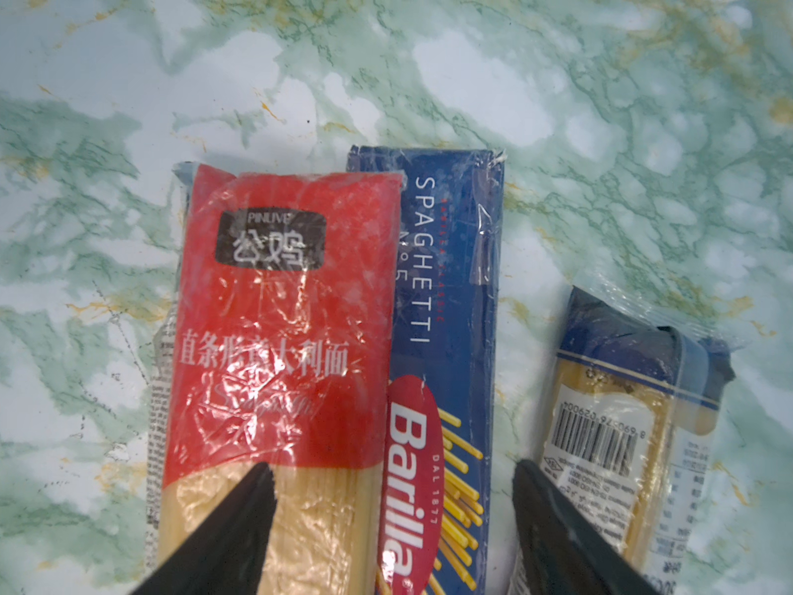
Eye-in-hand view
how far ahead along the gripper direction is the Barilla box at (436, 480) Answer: 2.8 centimeters
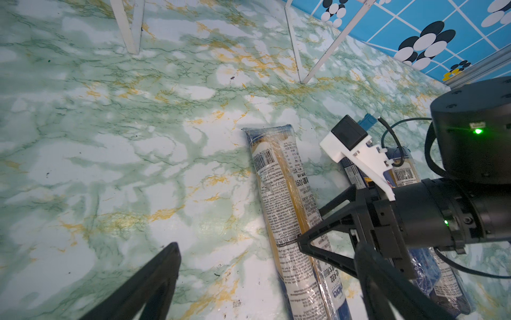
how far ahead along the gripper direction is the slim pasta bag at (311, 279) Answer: 6.1 centimeters
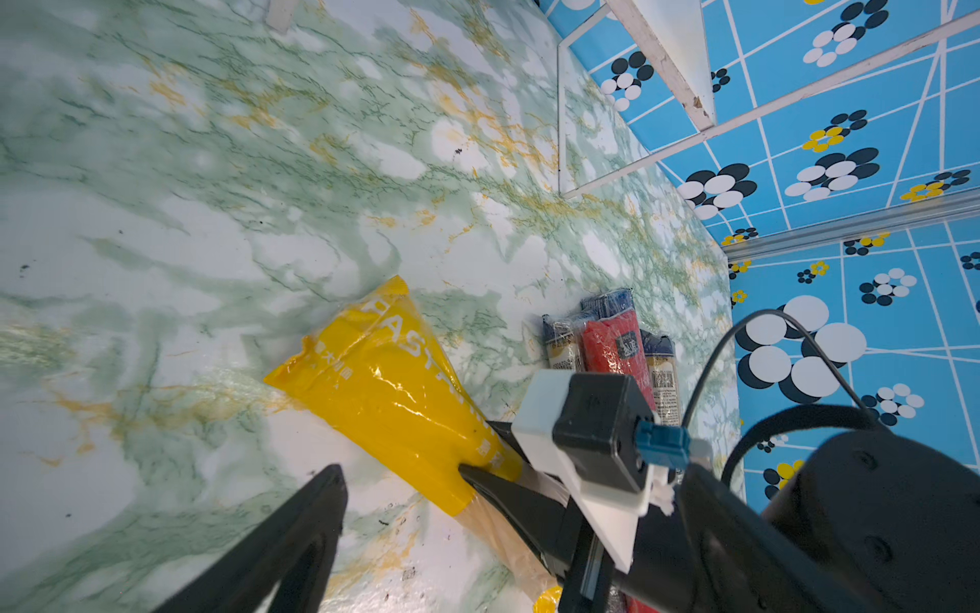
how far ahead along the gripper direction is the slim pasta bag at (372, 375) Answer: 8.5 centimeters
